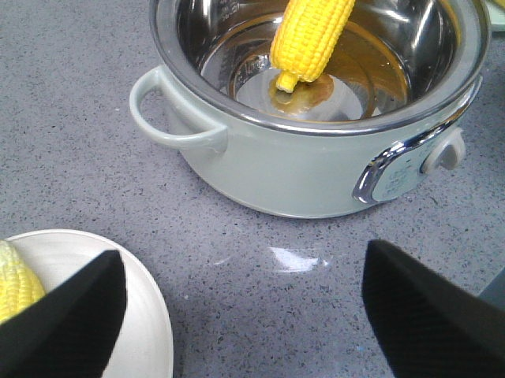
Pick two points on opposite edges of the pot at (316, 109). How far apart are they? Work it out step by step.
Actual size ≈ 21.4 cm
Edge pixels: (131, 109), (465, 109)
Size in pixels = 465 - 131 = 334 px
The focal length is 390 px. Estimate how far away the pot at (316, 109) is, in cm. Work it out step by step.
Depth = focal length · actual size / size in pixels = 390 · 21.4 / 334 = 25.0 cm
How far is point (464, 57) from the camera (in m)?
0.263
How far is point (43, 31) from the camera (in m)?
0.472
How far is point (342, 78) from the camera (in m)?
0.386
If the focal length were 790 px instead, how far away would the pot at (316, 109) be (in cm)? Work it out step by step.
Depth = focal length · actual size / size in pixels = 790 · 21.4 / 334 = 50.6 cm
